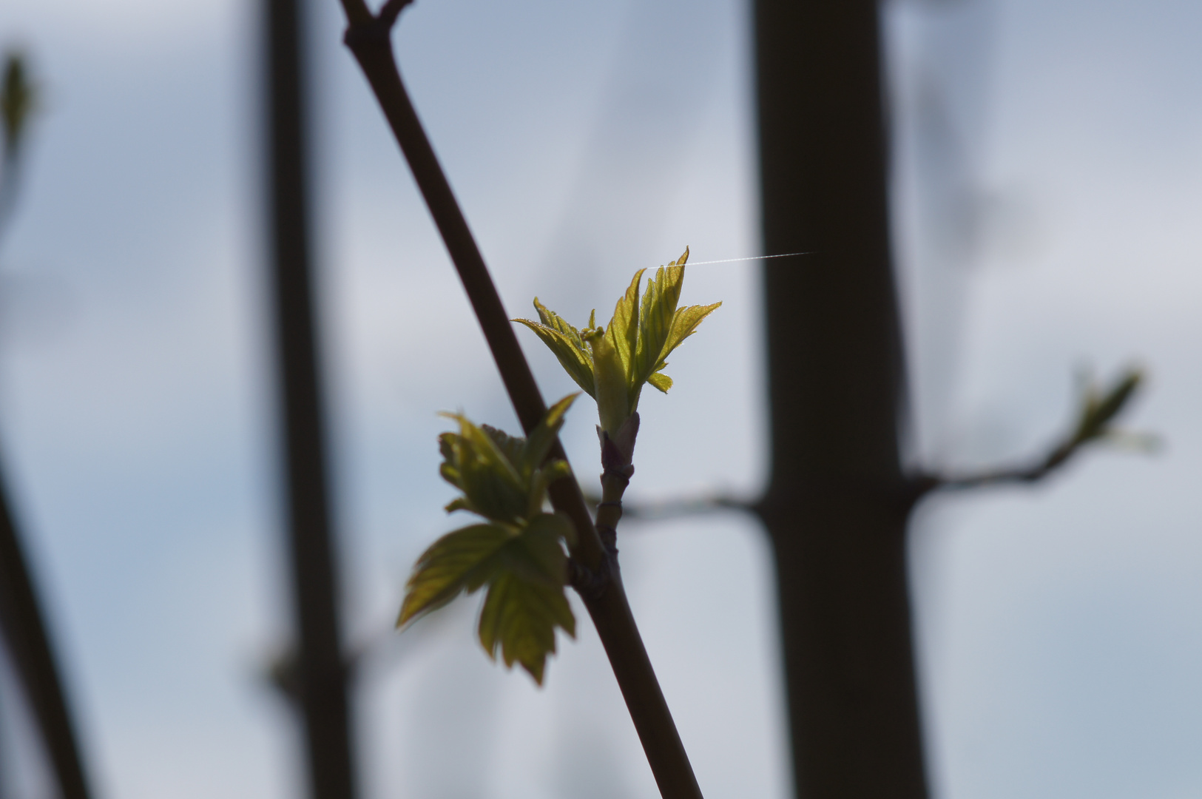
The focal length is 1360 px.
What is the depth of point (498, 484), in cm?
19.9
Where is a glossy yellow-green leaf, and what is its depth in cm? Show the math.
Position in the image: (657, 317)
Edges: (636, 392), (686, 248)
Size in the image = √((686 - 636)² + (392 - 248)²) = 152 px
Actual size ≈ 2.5 cm
Distance = focal length × actual size / size in the image = 1360 × 2.5 / 152 = 22.4 cm
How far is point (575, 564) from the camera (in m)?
0.195
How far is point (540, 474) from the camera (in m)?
0.193
